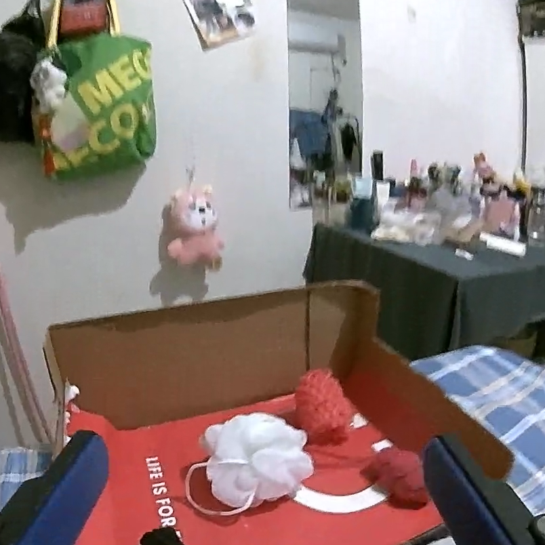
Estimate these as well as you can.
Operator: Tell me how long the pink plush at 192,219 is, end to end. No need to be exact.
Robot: 237 millimeters
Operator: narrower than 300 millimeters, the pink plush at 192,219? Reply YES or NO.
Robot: YES
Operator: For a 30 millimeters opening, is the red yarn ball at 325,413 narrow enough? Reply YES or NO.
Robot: NO
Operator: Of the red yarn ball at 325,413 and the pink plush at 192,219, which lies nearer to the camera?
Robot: the red yarn ball
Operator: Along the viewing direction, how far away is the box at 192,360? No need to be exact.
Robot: 447 millimeters
